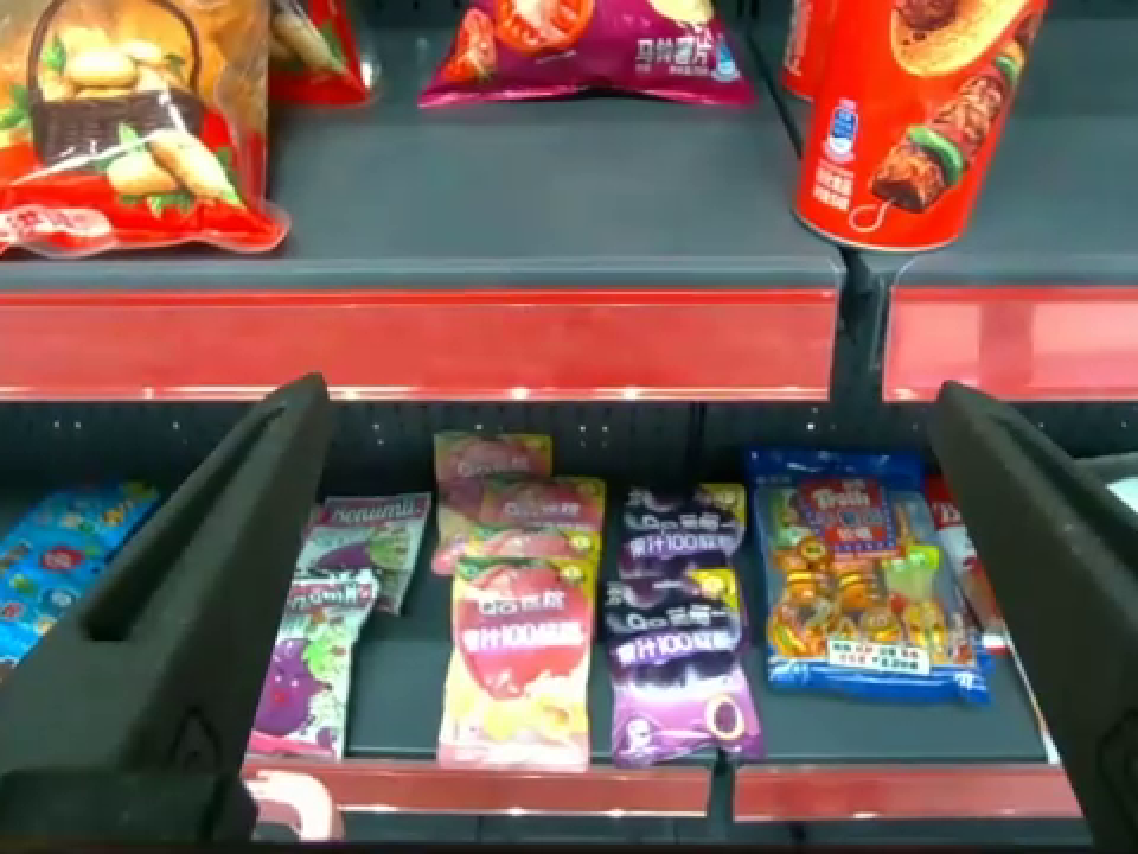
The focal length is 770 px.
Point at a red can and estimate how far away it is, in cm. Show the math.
Pixel: (923, 79)
Endpoints: (818, 96), (999, 134)
Size in the image = √((999 − 818)² + (134 − 96)²) = 185 px
Actual size ≈ 6.1 cm
Distance from the camera = focal length × actual size / size in the image = 770 × 6.1 / 185 = 25.4 cm
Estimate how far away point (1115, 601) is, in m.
0.082
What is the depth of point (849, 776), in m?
0.555
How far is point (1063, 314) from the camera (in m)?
0.262
